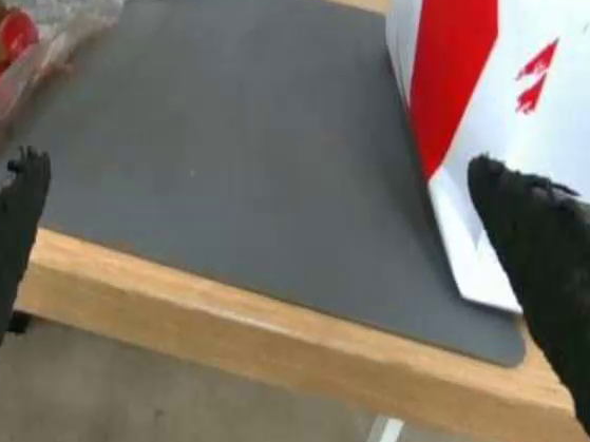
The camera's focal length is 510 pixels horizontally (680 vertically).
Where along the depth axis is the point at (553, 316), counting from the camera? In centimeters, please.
It's roughly 10.6 cm from the lens.
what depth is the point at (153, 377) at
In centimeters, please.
That's 111.6 cm.
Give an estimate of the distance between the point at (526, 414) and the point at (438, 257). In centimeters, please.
Best guess: 6.9 cm.
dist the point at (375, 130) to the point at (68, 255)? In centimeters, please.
Approximately 22.9 cm.
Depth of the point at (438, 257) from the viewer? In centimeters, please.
Its depth is about 28.2 cm.
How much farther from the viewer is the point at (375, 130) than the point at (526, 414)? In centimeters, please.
It's 13.3 cm farther away.
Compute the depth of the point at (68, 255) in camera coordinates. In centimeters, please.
The point at (68, 255) sits about 20.7 cm away.
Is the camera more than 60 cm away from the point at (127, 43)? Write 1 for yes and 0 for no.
0
